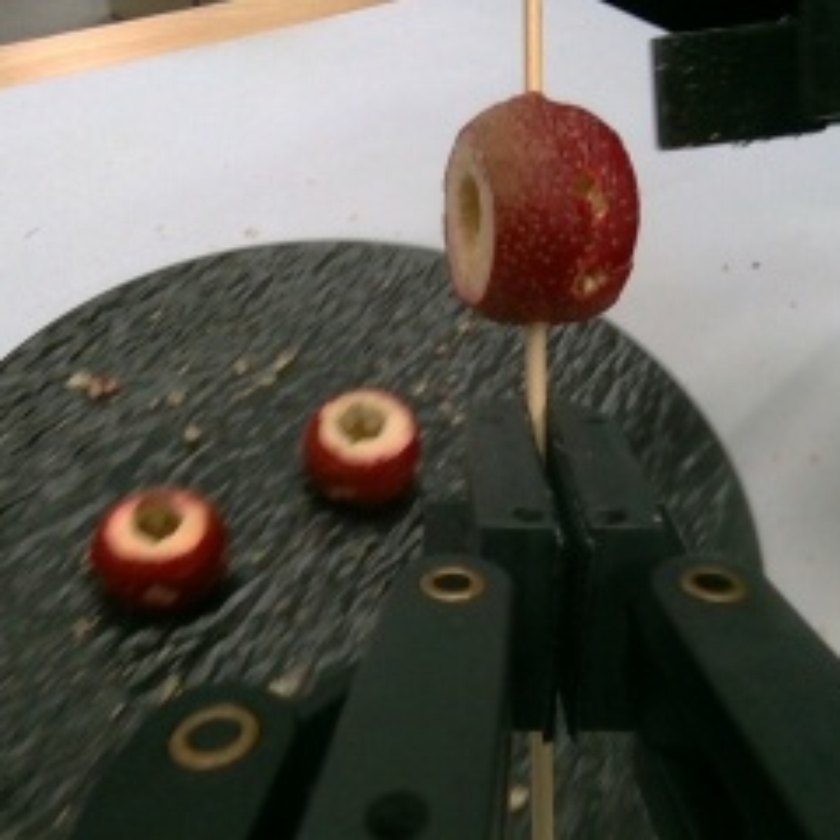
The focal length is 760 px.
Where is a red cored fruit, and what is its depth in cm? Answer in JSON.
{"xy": [540, 173], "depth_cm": 8.2}
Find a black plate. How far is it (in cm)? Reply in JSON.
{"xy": [26, 673], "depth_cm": 15.7}
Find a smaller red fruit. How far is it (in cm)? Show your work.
Pixel: (159, 561)
Endpoints: (92, 549), (222, 549)
Size in pixels = 222 - 92 = 130 px
Physical size ≈ 2.8 cm
Distance = focal length · physical size / size in pixels = 760 · 2.8 / 130 = 16.4 cm
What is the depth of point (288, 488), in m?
0.206
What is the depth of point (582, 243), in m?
0.083
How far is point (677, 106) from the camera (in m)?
0.162
